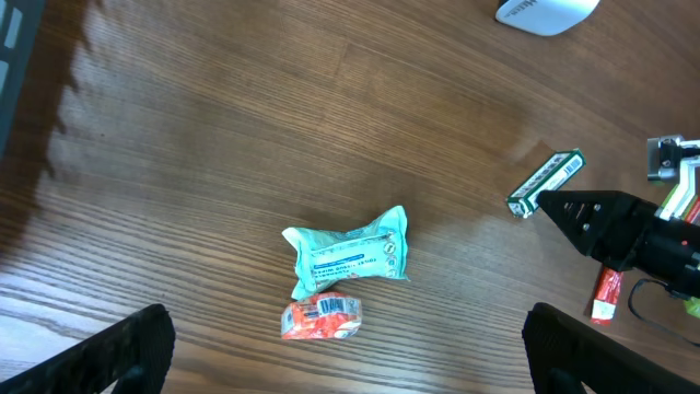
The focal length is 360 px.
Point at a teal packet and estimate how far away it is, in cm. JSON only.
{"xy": [363, 252], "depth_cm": 33.6}
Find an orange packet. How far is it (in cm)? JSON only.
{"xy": [324, 316], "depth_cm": 33.0}
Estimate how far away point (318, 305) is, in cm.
33.3
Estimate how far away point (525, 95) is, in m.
0.419
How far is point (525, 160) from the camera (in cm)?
42.9
